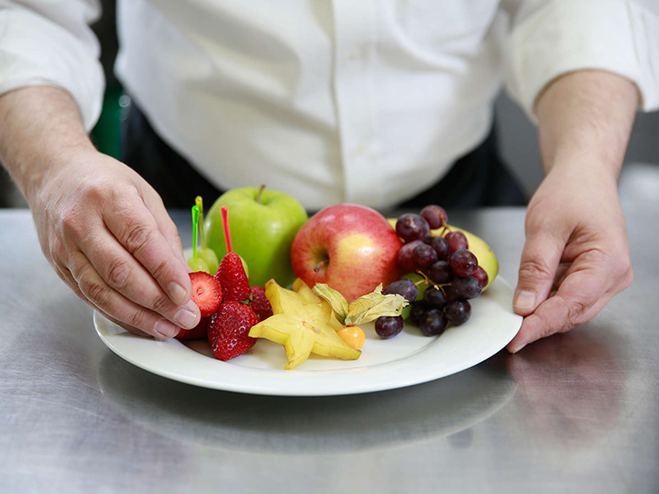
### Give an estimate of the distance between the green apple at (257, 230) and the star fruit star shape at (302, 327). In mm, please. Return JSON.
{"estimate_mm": 126}

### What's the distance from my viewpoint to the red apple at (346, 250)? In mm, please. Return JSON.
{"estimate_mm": 657}

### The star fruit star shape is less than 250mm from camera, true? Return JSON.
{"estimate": false}

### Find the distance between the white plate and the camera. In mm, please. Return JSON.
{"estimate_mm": 552}

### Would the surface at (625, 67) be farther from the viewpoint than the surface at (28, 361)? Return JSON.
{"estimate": true}

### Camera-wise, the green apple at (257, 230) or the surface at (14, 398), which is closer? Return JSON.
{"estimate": "surface at (14, 398)"}

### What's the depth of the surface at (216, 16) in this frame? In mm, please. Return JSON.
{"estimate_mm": 785}

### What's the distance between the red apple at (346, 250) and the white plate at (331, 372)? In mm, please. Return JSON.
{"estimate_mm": 128}

